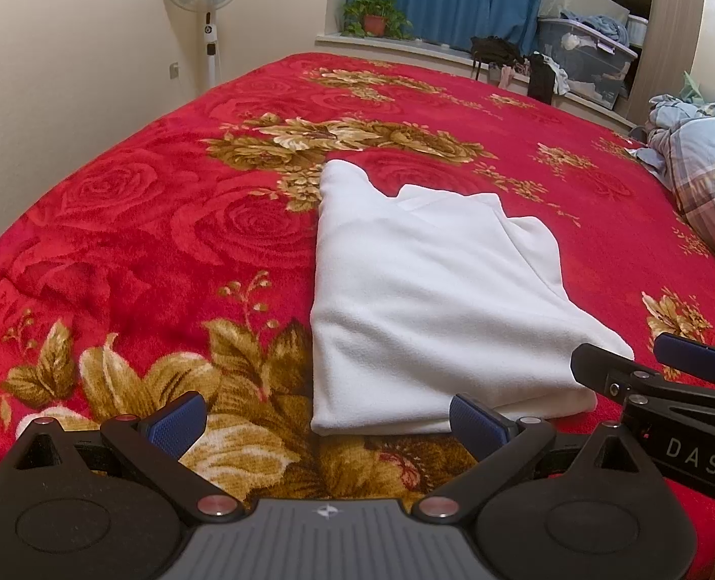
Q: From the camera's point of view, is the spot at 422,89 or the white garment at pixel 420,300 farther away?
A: The spot at 422,89
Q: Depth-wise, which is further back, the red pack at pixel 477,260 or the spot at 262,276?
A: This image doesn't seem to have a red pack in it.
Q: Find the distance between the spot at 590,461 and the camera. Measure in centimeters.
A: 6.7 cm
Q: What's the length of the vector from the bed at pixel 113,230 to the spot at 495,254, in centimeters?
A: 39.0 cm
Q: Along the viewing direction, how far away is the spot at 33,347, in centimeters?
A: 23.0 cm
